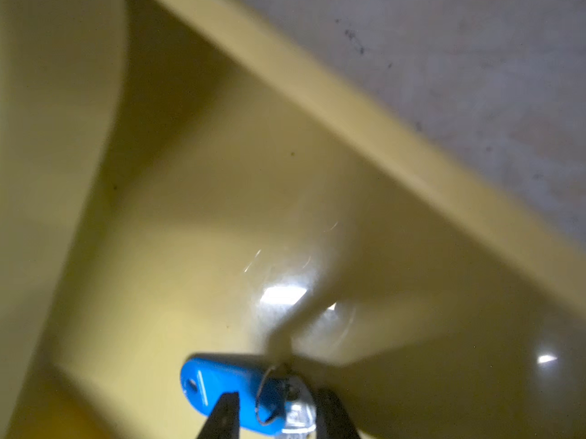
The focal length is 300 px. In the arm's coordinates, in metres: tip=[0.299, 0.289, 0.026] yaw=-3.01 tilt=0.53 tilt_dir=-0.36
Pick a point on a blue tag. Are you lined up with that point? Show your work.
Blue tag: at (207, 377)
Going straight down, the gripper lands at: (278, 396)
Error right in the image ≈ -0.030 m
Error up in the image ≈ -0.003 m
Image right, in the arm's axes = (cos(yaw), sin(yaw)) = (cos(-3.01), sin(-3.01)) = (-0.991, -0.131)
Image up, in the arm's axes = (-sin(yaw), cos(yaw)) = (0.131, -0.991)
Move = error right * image right + error up * image up = -0.030 * (-0.991, -0.131) + (-0.003) * (0.131, -0.991) = (0.029, 0.007) m
Goal = tip + move = (0.299, 0.289) + (0.029, 0.007) = (0.328, 0.296) m
Length of the move = sqrt(0.029^2 + 0.007^2) = 0.030 m
Lined up (within 0.02 m)? 0.030 >= 0.02, so no
